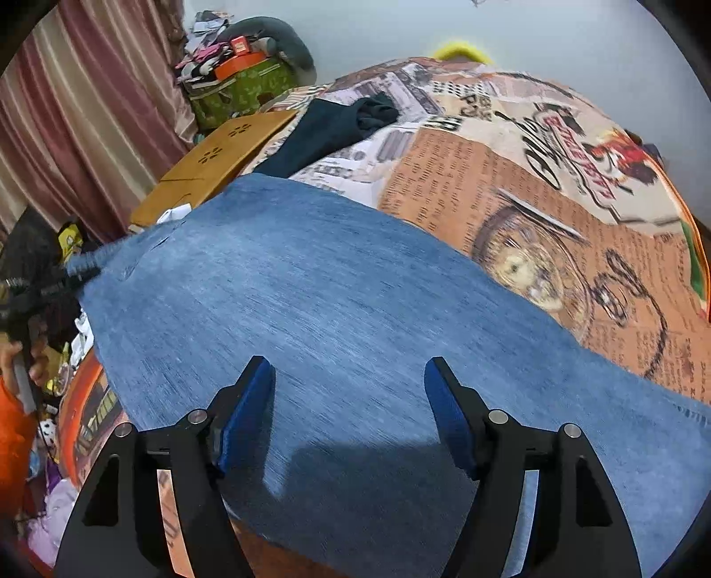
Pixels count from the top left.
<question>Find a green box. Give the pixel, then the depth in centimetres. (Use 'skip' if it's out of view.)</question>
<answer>239,89, 108.1cm</answer>
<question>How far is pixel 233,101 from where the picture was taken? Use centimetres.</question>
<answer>116.5cm</answer>
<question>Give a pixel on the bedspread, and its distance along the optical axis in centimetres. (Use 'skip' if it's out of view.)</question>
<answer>555,200, 22.6cm</answer>
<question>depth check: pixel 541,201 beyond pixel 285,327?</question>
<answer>yes</answer>
